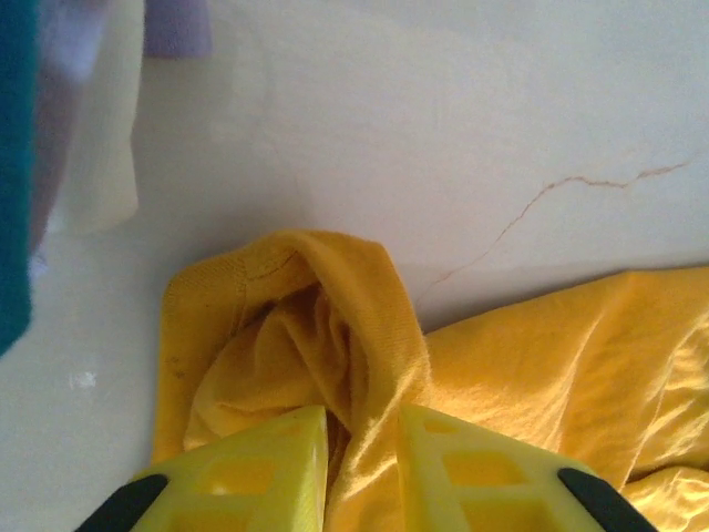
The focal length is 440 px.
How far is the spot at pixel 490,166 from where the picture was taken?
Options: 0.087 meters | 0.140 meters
0.140 meters
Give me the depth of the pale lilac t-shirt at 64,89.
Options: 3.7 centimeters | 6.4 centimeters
6.4 centimeters
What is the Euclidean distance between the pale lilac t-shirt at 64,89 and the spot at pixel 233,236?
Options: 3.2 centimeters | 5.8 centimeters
5.8 centimeters
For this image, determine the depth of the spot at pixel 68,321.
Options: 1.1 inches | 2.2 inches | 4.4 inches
4.4 inches
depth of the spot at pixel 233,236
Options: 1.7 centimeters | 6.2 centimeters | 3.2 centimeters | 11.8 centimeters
11.8 centimeters
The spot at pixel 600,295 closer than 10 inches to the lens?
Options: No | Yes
Yes
